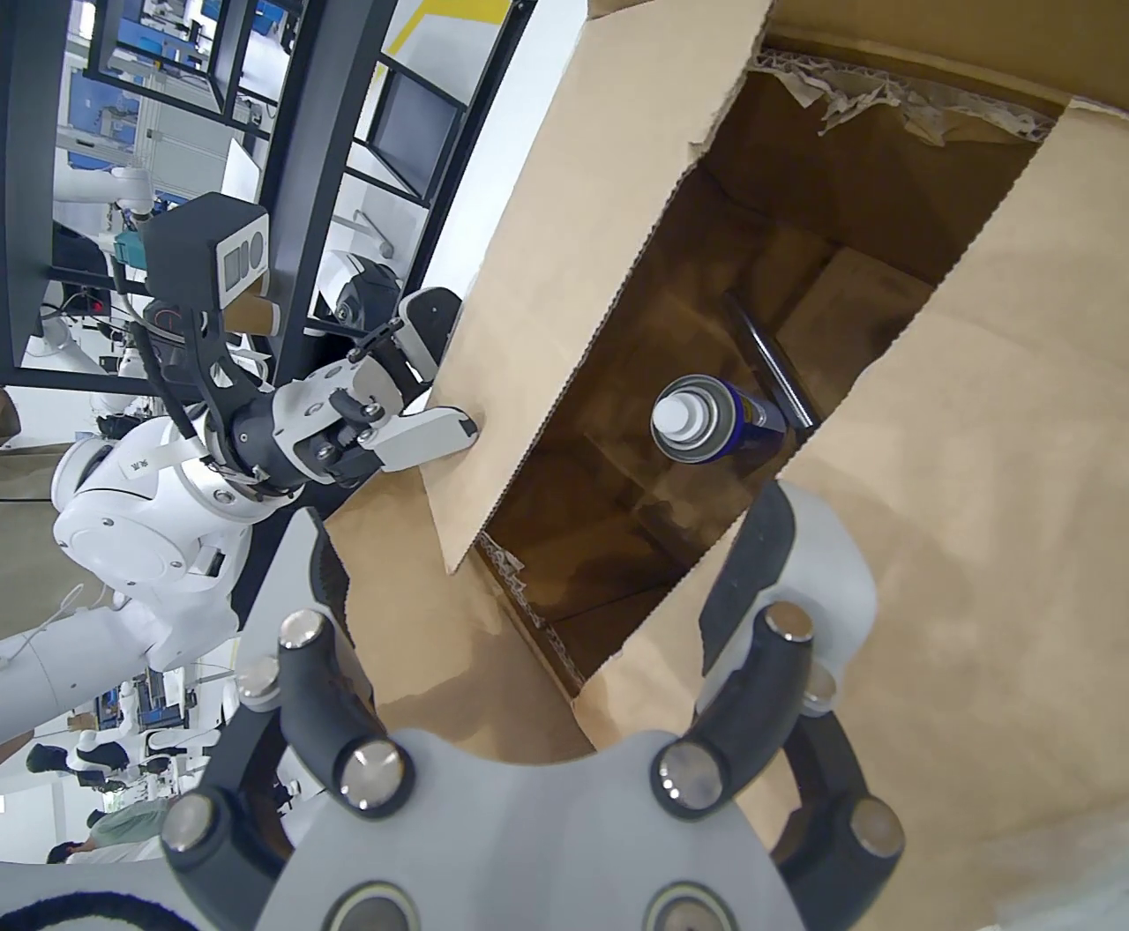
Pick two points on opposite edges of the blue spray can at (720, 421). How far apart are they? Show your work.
Actual span ≈ 3.6 cm
Endpoints: (720, 378), (720, 458)
Span in the image = 458 − 378 = 80 px
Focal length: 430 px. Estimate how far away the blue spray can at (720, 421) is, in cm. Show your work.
Distance = focal length × actual span ÷ span in the image = 430 × 3.6 ÷ 80 = 19.4 cm
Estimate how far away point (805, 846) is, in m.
0.062
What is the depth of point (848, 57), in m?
0.108
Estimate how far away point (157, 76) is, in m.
2.474
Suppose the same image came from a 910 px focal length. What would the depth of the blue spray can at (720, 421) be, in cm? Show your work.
Distance = focal length × actual span ÷ span in the image = 910 × 3.6 ÷ 80 = 41.0 cm
